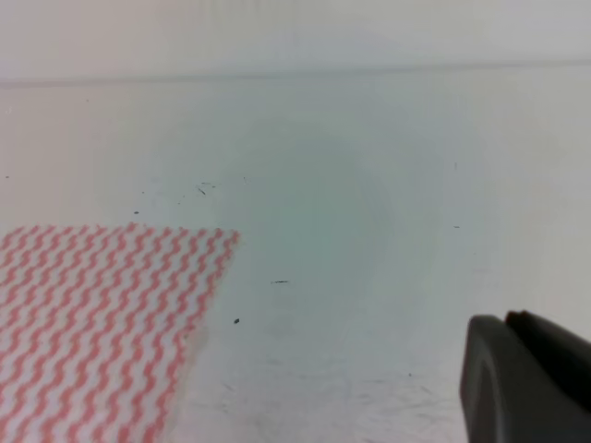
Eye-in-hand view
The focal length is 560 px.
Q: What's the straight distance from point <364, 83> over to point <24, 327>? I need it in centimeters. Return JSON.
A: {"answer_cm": 46.4}
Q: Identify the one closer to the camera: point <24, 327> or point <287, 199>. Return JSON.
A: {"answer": "point <24, 327>"}
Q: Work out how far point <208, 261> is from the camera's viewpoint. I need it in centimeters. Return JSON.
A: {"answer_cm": 41.2}
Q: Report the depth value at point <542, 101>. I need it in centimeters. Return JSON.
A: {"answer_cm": 58.5}
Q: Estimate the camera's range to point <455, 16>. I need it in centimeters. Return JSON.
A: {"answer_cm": 66.2}
